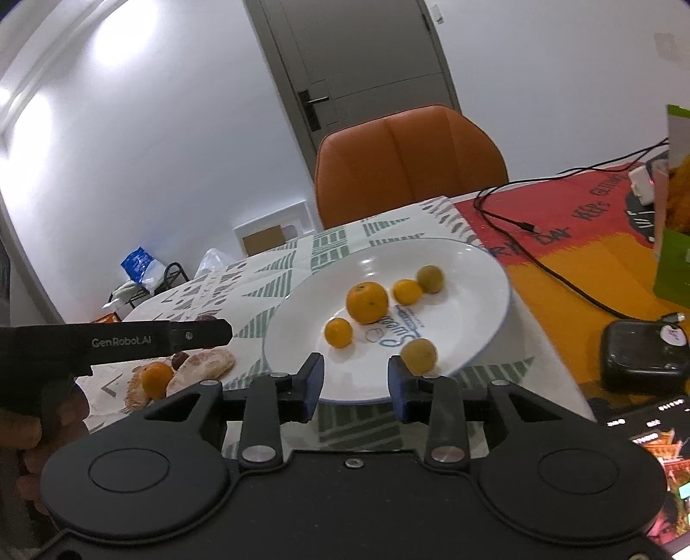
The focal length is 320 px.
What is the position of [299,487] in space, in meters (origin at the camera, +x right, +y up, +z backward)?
(-0.010, -0.036, -0.048)

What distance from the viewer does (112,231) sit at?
1712 millimetres

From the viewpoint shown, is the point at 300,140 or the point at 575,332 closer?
the point at 575,332

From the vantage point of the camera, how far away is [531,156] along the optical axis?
1.010 m

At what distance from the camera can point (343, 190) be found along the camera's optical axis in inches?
28.34

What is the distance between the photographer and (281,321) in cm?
28.8

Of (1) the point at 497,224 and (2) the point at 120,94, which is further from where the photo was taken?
(2) the point at 120,94

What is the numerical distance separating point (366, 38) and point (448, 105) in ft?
1.854

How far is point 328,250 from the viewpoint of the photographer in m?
0.459

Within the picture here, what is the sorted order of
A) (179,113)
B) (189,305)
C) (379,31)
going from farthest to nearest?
(179,113) → (379,31) → (189,305)

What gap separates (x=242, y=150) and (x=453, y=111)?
124.5 centimetres

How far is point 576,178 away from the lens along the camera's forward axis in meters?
0.446

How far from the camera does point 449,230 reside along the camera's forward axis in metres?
0.382

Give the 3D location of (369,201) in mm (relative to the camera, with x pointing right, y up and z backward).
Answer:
(36, 196, -744)

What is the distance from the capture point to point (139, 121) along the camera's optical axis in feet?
4.609

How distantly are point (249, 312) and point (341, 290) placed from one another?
0.128 meters

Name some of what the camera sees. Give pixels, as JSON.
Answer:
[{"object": "small black case", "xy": [645, 356]}, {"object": "black cable", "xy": [551, 271]}]

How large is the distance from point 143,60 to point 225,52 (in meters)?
0.547
